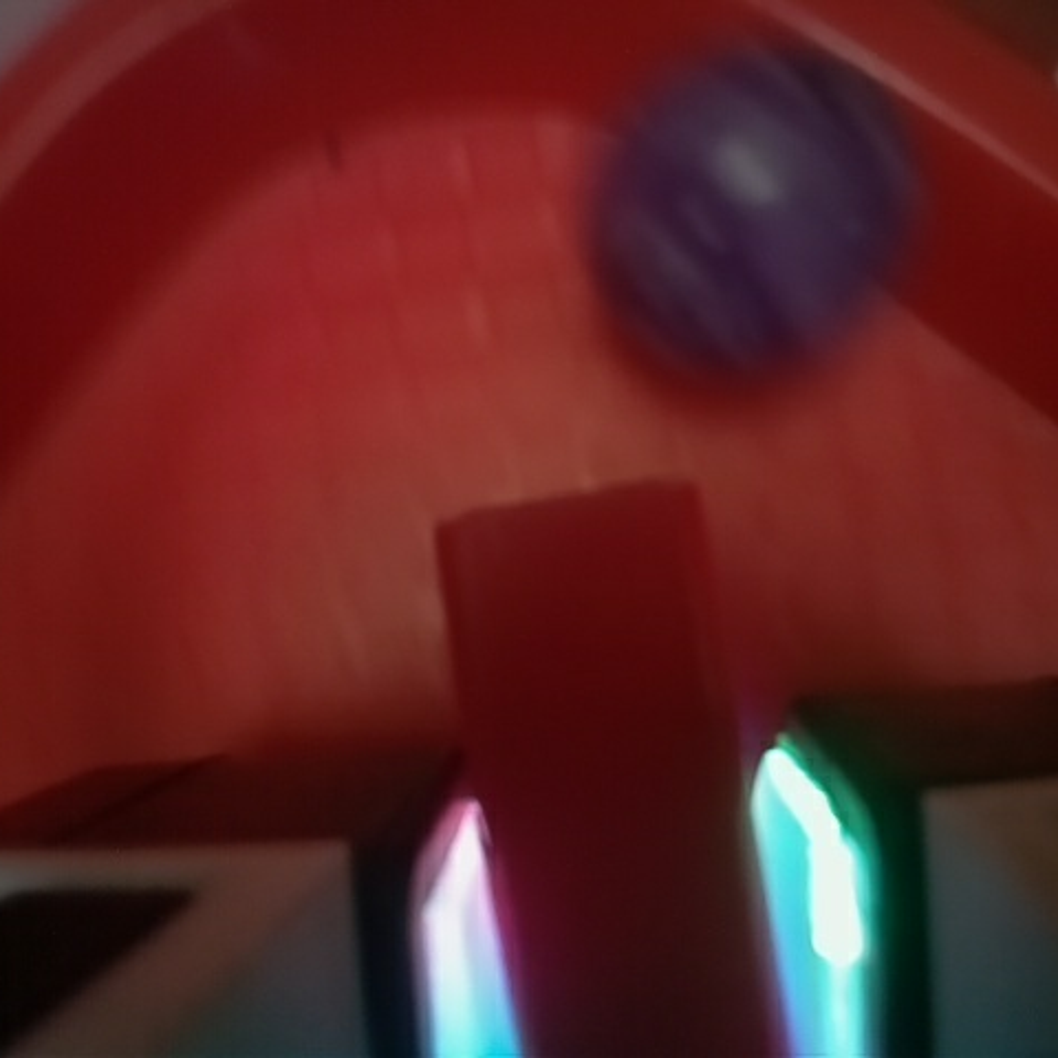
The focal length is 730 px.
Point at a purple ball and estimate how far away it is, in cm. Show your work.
Location: (699, 254)
Opposite edges: (635, 119), (867, 294)
Size in pixels = √((867 - 635)² + (294 - 119)²) = 291 px
True size ≈ 3.0 cm
Depth = focal length × true size / size in pixels = 730 × 3.0 / 291 = 7.5 cm
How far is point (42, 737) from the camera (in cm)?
6.9
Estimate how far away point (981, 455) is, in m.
0.073
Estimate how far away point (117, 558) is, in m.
0.071
